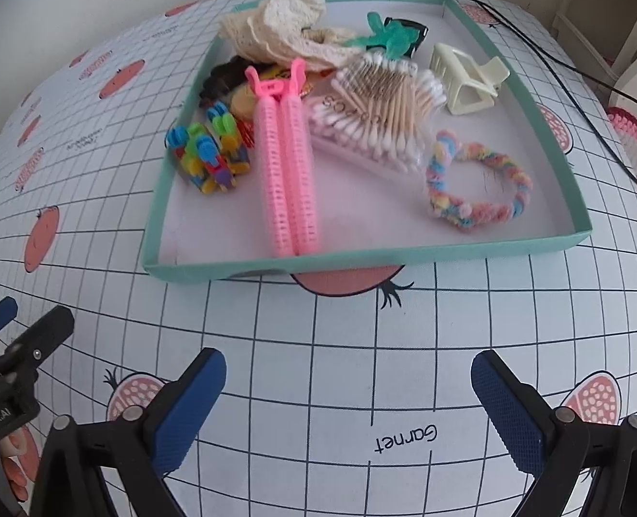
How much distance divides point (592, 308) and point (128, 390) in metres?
0.274

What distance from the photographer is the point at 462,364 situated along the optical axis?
0.394ft

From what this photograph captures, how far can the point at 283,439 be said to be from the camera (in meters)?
0.119

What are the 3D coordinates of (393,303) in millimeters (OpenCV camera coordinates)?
(35, 21, 134)

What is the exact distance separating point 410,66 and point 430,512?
239 mm

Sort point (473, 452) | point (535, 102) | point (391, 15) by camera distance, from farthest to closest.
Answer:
point (391, 15), point (535, 102), point (473, 452)

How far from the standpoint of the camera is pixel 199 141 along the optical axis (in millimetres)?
128

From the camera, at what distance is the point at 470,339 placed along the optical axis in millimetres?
123

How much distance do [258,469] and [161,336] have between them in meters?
0.084

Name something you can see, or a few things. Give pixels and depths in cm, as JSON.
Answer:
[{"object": "teal tray", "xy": [365, 259], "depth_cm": 12.0}]

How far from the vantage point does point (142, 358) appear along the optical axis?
0.138 metres

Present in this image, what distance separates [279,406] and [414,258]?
3.55 inches

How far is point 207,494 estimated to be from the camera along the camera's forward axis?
0.111m

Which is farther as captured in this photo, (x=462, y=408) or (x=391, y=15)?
(x=391, y=15)

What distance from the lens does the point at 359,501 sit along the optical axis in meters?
0.104

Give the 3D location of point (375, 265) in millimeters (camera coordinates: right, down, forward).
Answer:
(25, 3, 127)

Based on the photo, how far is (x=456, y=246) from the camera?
0.109 meters

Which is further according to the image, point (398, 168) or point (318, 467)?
point (398, 168)
